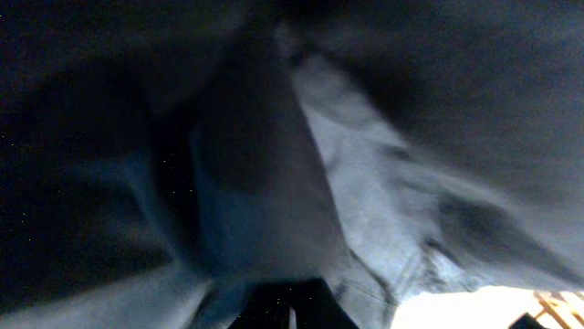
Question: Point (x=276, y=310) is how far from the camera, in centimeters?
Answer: about 6 centimeters

